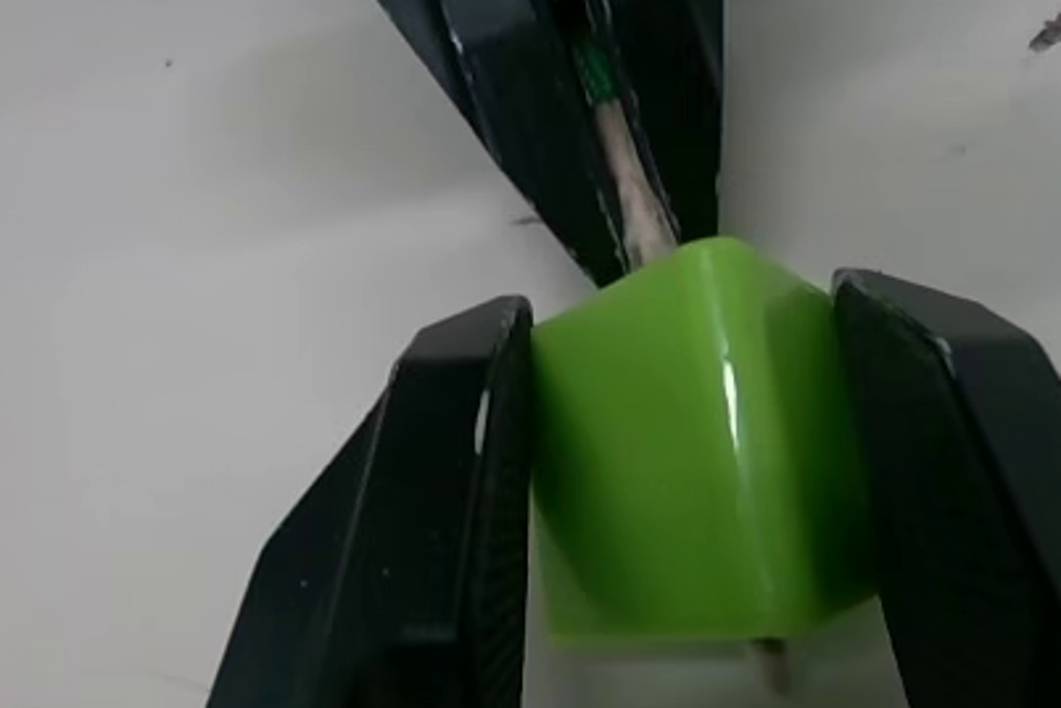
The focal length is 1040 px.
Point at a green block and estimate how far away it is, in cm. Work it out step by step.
Location: (700, 490)
Opposite edges: (681, 249), (711, 636)
Size in the image = √((711 - 681)² + (636 - 249)²) = 388 px
Physical size ≈ 3.0 cm
Distance = focal length · physical size / size in the image = 1040 · 3.0 / 388 = 8.0 cm
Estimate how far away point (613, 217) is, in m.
0.10
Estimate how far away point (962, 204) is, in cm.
10.2
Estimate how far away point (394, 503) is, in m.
0.07
